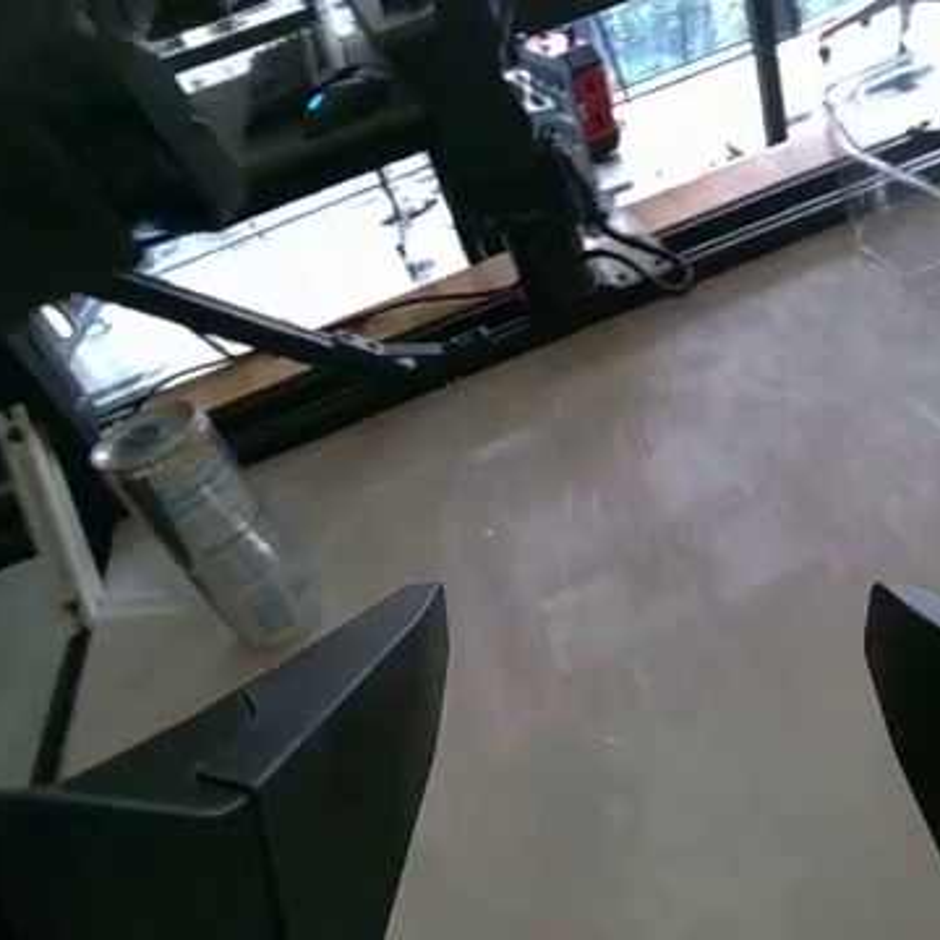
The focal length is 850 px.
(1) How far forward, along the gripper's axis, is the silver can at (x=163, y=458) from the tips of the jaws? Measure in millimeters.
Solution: 266 mm.
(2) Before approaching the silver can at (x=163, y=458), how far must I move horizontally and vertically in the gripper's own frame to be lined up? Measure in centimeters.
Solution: 20.4 cm left and 7.3 cm down.
